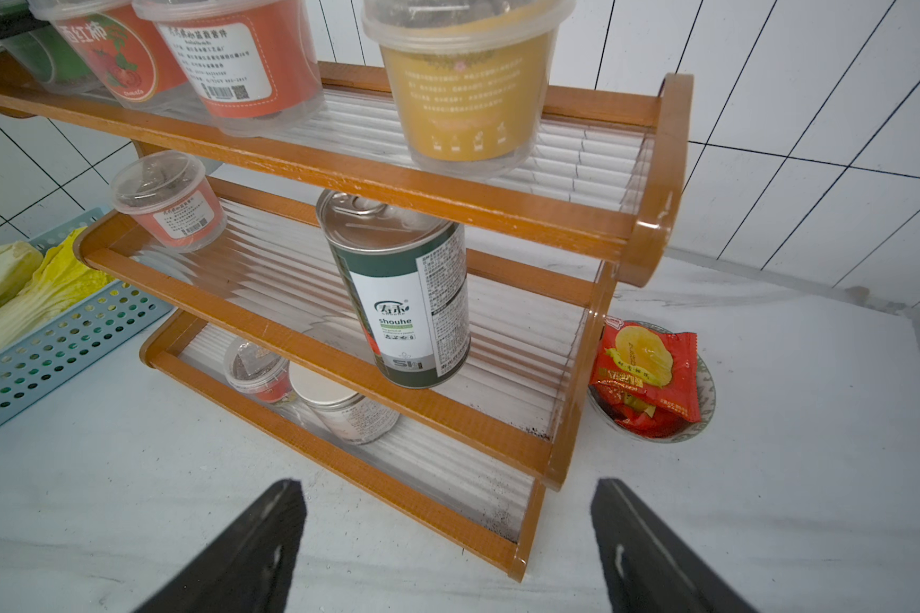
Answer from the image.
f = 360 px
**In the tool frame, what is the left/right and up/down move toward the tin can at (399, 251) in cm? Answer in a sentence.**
2.4 cm to the left and 3.1 cm up should do it.

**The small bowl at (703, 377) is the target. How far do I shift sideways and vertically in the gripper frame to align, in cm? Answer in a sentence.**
The gripper should go 24.3 cm to the right and 13.1 cm down.

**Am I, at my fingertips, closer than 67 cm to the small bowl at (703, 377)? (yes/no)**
Yes

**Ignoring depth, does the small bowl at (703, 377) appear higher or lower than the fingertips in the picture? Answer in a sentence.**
In the picture, the small bowl at (703, 377) appears higher than the fingertips.

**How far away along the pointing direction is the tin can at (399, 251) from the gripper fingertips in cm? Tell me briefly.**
Approximately 9.4 cm.

